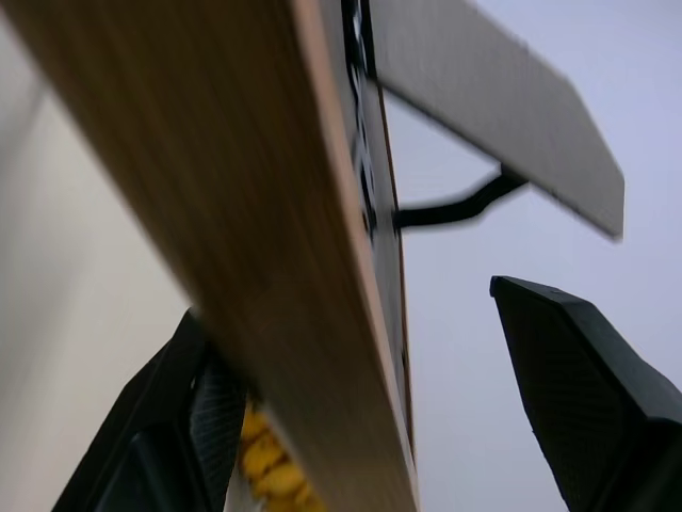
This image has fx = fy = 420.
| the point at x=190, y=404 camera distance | 6 cm |
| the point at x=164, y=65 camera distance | 5 cm |
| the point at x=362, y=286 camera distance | 6 cm |
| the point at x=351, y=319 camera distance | 6 cm |
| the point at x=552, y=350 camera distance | 8 cm |
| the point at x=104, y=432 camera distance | 6 cm |
